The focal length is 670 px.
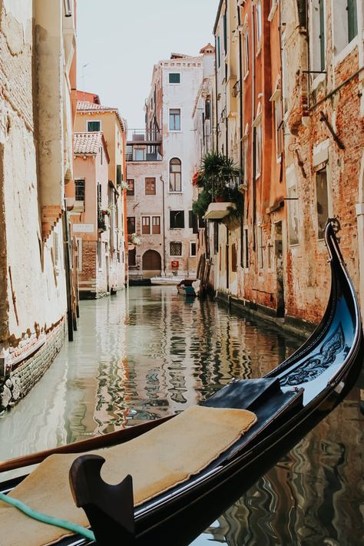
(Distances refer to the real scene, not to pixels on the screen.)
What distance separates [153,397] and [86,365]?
2235mm

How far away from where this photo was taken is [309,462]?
3.62 m

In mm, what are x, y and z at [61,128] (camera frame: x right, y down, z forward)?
(-1422, -1698, 7824)

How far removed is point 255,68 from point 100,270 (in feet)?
37.3

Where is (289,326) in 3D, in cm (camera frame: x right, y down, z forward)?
(173, 86, 1069)

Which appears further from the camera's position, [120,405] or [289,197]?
[289,197]

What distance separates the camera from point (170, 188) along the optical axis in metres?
41.0

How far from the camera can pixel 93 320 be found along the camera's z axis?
1413 cm

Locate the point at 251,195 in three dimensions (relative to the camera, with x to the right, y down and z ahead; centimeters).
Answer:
(163, -181, 1557)

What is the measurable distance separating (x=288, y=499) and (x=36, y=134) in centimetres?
571

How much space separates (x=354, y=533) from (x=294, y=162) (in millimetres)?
8174

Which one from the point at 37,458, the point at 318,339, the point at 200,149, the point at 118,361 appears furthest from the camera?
the point at 200,149

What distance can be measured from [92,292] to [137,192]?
19649 mm

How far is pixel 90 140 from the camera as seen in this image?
926 inches

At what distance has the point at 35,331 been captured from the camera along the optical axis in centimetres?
659

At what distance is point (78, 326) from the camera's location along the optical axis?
12859 millimetres

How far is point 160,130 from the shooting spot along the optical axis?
42594 mm

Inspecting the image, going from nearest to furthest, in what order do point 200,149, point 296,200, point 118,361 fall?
point 118,361, point 296,200, point 200,149

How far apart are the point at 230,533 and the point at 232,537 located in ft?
0.15

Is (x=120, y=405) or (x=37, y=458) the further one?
(x=120, y=405)

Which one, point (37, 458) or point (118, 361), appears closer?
point (37, 458)

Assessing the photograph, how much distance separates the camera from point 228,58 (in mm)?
18625

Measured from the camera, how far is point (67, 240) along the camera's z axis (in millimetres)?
11023
